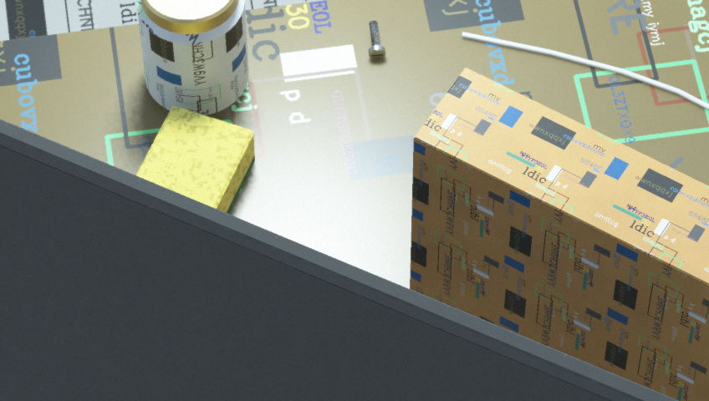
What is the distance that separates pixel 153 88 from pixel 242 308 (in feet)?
1.88

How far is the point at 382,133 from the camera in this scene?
1.83 m

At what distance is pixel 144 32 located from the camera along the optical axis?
5.838 ft

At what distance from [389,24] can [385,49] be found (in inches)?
1.09

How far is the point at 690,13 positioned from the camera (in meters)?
1.88

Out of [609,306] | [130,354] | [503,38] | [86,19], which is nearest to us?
[130,354]

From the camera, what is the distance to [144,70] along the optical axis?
1834mm

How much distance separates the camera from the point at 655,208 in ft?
4.67

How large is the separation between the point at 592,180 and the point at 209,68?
1.382 feet

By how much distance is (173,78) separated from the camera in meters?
1.80

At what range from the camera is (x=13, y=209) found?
4.261ft

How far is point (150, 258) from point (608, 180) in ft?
0.92

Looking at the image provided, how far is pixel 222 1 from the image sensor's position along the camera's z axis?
1756mm

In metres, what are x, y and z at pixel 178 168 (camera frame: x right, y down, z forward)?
(-0.113, -0.021, 1.772)

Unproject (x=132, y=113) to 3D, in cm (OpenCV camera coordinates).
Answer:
(-14.8, -5.8, 183.7)

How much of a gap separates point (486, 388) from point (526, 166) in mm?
241

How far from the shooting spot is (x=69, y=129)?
1830mm

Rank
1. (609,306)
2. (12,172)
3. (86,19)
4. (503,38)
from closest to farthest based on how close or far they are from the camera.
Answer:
(12,172) < (609,306) < (503,38) < (86,19)

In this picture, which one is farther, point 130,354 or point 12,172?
point 130,354

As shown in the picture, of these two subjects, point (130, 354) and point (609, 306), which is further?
point (609, 306)

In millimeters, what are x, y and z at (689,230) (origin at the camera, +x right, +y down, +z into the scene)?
(172, 15, 1417)

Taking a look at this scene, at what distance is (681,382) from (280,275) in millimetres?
338
